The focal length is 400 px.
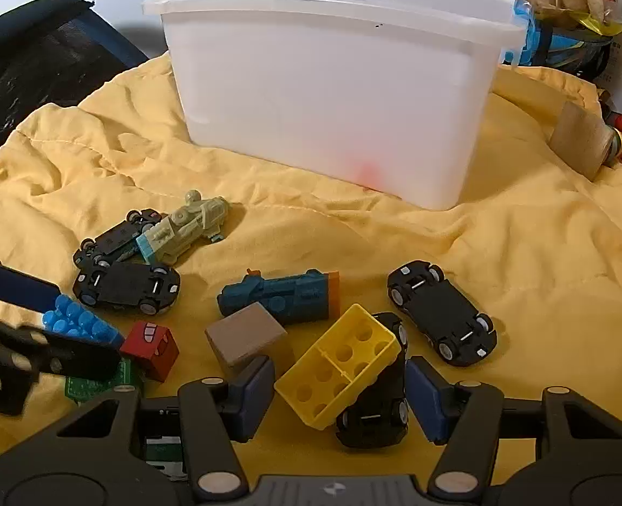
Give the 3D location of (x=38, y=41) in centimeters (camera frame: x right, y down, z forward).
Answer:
(-48.2, -37.0, 51.2)

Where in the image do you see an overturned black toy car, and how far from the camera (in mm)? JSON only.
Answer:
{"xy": [378, 410], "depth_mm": 150}

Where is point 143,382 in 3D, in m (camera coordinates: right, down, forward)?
(-0.085, 0.064, 0.183)

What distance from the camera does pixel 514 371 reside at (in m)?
0.173

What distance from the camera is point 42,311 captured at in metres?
0.191

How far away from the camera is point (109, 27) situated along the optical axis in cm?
67.6

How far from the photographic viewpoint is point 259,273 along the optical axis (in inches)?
9.09

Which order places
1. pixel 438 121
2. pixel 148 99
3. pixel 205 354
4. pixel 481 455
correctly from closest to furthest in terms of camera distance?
pixel 481 455
pixel 205 354
pixel 438 121
pixel 148 99

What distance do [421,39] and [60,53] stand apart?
104.1 centimetres

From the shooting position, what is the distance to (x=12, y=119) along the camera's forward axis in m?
0.764

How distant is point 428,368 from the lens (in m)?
0.113

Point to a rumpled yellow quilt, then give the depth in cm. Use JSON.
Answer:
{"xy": [535, 253], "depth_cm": 21.9}

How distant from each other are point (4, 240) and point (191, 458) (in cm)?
29.9

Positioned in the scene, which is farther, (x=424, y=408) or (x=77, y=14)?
(x=77, y=14)

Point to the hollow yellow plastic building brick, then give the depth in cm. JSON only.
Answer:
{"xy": [340, 372], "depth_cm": 14.5}

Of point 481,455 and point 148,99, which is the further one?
point 148,99

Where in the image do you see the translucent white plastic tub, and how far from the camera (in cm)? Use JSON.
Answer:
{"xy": [335, 85], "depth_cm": 24.0}

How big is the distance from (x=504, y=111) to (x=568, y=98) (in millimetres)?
134

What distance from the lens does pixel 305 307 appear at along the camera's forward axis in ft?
0.658

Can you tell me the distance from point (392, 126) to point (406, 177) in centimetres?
4.0

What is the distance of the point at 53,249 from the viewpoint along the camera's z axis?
249 millimetres
